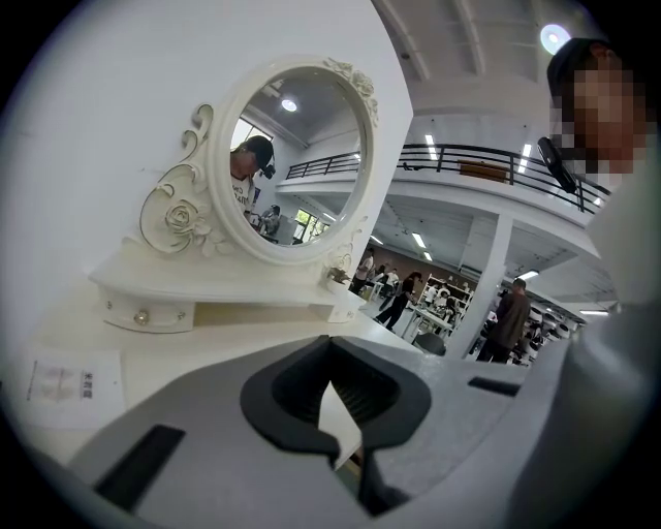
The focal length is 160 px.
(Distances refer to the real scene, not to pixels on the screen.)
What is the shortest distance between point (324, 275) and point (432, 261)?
16.929 feet

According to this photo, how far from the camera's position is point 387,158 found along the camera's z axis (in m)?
0.616

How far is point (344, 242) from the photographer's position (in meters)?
0.565

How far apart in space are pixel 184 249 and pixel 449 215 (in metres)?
3.490

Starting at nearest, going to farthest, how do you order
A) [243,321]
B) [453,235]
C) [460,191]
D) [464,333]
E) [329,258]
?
[243,321] < [329,258] < [464,333] < [460,191] < [453,235]

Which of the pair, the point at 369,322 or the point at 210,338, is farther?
the point at 369,322

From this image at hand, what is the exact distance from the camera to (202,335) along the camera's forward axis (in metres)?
0.233

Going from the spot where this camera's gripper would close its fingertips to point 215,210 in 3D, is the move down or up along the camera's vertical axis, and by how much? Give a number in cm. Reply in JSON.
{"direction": "up", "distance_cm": 16.0}

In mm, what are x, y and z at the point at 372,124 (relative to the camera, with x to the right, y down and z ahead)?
(157, -490, 432)

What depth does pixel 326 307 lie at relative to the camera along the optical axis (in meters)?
0.498

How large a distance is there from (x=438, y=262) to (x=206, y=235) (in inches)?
220.10

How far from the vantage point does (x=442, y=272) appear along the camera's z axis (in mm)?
4290

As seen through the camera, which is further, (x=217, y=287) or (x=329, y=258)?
(x=329, y=258)

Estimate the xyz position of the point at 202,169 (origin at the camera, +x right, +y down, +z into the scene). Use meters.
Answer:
(-0.236, -0.176, 0.221)

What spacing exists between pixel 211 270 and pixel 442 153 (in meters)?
3.568

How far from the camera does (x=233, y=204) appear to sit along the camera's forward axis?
0.283 m

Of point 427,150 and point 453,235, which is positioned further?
point 453,235

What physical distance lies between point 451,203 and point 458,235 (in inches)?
63.60

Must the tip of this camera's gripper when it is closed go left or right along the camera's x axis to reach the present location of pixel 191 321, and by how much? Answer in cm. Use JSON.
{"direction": "left", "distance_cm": 25.1}

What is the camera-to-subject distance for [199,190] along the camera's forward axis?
0.233m

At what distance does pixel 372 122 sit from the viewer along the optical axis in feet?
1.404

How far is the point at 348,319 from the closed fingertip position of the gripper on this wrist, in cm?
48.1

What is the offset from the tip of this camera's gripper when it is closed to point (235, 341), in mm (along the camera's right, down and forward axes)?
(-191, 104, 155)

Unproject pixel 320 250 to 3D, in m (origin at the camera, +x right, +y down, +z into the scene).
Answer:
(-0.023, -0.039, 0.496)

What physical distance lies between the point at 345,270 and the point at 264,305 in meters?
0.332

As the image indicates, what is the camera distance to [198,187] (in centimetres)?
22.9

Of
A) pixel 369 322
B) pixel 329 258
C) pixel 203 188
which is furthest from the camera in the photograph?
pixel 369 322
